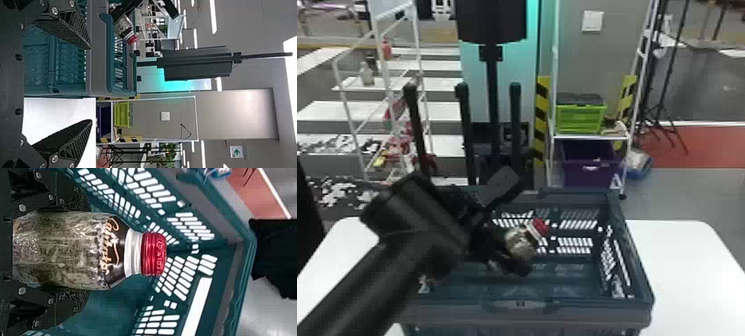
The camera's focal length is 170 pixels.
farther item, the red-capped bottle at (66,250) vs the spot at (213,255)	The spot at (213,255)
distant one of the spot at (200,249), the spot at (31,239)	The spot at (200,249)
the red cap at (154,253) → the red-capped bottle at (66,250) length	7.5cm
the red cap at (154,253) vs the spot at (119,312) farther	The spot at (119,312)
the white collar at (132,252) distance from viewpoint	14.7cm
